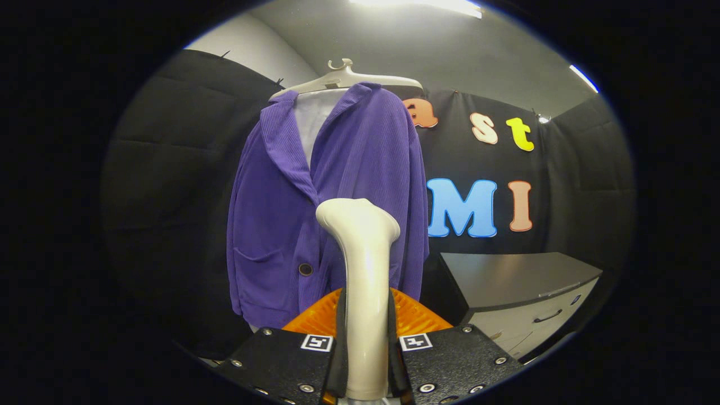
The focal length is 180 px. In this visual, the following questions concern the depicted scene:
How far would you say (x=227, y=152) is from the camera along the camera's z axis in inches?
26.24

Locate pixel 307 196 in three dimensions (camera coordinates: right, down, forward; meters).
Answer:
(-0.085, -0.023, 0.257)

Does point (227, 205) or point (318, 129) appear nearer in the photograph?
point (318, 129)

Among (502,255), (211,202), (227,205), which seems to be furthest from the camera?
(227,205)

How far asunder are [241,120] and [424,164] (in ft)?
3.31

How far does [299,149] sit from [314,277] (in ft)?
0.77

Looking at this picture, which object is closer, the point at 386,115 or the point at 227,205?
the point at 386,115

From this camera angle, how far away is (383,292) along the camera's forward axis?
0.385 ft

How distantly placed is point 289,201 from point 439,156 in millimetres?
773

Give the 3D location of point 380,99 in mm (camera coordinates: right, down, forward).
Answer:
(25, -224, 271)

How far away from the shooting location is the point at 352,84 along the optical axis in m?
0.30

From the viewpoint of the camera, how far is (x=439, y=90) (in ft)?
2.73

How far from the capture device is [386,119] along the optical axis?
269mm

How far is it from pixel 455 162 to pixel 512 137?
44.7 centimetres

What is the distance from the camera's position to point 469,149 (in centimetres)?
77.8

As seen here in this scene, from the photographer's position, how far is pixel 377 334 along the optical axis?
9.2 cm

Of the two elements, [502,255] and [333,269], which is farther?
[502,255]

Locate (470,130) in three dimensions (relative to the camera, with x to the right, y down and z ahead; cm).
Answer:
(55.2, -48.0, 78.0)

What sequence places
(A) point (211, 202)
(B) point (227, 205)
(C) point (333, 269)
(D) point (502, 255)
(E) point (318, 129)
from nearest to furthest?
(C) point (333, 269) → (E) point (318, 129) → (D) point (502, 255) → (A) point (211, 202) → (B) point (227, 205)

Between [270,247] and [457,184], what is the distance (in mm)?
804

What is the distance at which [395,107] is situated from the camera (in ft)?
0.89

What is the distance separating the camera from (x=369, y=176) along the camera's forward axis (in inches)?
10.49

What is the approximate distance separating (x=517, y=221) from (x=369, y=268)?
3.088 feet
